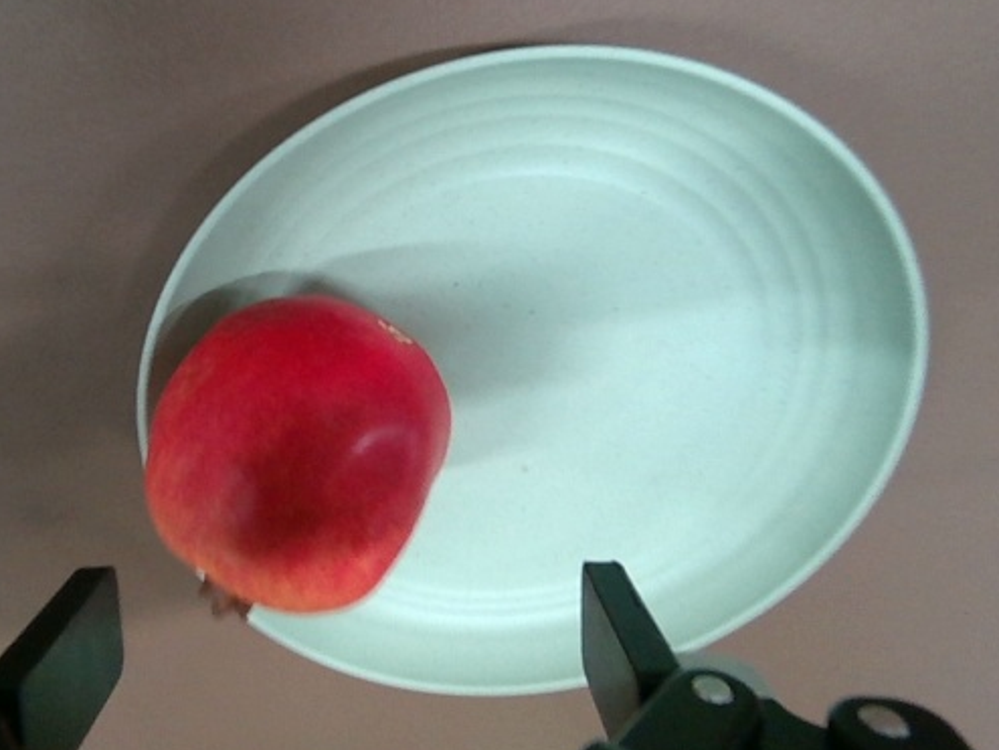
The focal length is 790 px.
Question: For a student exercise: find the displacement, in the gripper frame, from the fingertips to the pomegranate @ column 298, row 443. Use millimeters.
Answer: The hand-frame displacement from the fingertips to the pomegranate @ column 298, row 443 is 12 mm to the left, 26 mm up and 12 mm forward.

Question: how much further does the gripper need to advance to be level with the plate @ column 656, row 282
Use millimeters.
Answer: The plate @ column 656, row 282 lies ahead of the gripper tips, along the gripper axis, by 70 mm.

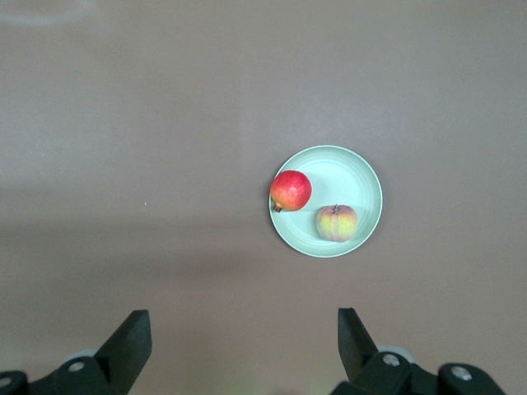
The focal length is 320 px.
Question: For a student exercise: find the displacement, in the gripper frame, from the fingertips to the pomegranate @ column 291, row 185. Use millimeters.
Answer: The hand-frame displacement from the fingertips to the pomegranate @ column 291, row 185 is 63 mm to the right, 35 mm up and 429 mm forward.

